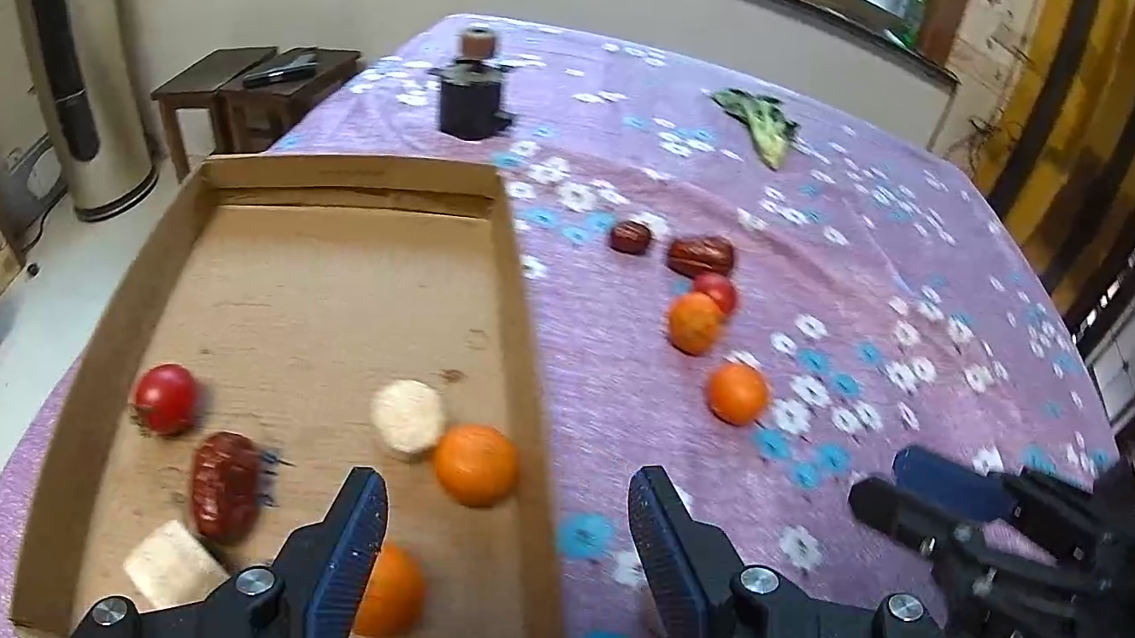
distance the orange located at <473, 458> and the cardboard tray located at <302, 280>
1) 0.103 m
2) 0.152 m
3) 0.070 m
4) 0.224 m
2
To pick up the orange located at <473, 458>, how wide is it across?
1) 0.009 m
2) 0.014 m
3) 0.033 m
4) 0.022 m
3
Which one is closer to the lens, the green leafy vegetable or the orange located at <473, 458>, in this image?
1) the green leafy vegetable
2) the orange
2
